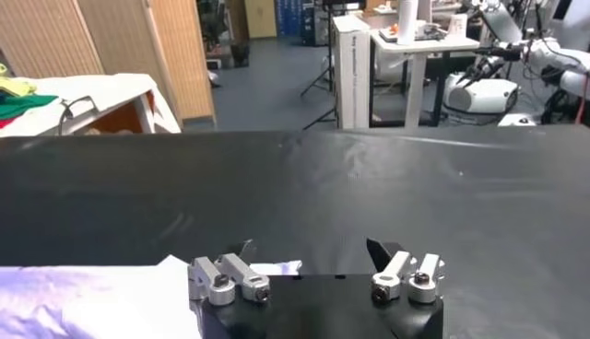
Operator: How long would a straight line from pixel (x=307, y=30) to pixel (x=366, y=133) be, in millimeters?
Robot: around 6210 mm
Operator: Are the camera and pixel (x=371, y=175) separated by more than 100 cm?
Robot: no
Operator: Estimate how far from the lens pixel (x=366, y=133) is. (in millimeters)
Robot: around 547 mm
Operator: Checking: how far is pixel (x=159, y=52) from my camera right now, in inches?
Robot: around 78.8 in
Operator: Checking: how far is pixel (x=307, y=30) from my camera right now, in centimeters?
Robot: around 608.4 cm
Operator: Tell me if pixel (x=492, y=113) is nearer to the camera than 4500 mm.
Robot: yes
